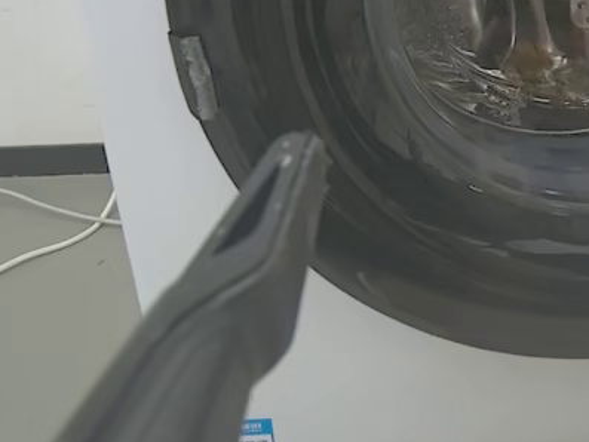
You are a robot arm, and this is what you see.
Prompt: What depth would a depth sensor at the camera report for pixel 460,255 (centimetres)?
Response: 46.5 cm

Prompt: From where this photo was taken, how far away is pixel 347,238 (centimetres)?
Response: 45.5 cm

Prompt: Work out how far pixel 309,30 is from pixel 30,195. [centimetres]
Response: 88.8 cm

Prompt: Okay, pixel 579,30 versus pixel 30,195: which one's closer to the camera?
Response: pixel 579,30

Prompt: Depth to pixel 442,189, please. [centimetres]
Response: 45.6 cm

